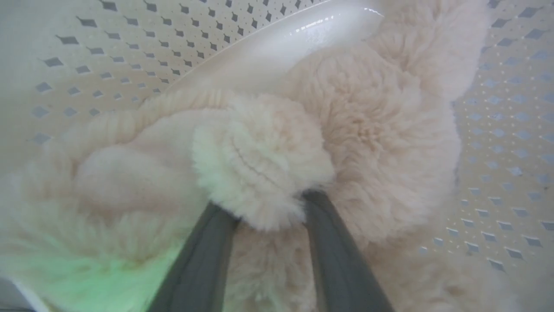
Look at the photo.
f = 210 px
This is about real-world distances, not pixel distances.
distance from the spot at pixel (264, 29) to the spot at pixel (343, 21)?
6.9 centimeters
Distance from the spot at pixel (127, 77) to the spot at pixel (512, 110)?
25.9 centimeters
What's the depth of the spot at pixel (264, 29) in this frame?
18.0 centimeters
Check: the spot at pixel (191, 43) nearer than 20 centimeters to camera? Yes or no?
yes
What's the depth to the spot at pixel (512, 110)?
13.6 centimeters
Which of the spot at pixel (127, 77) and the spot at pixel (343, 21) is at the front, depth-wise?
the spot at pixel (127, 77)
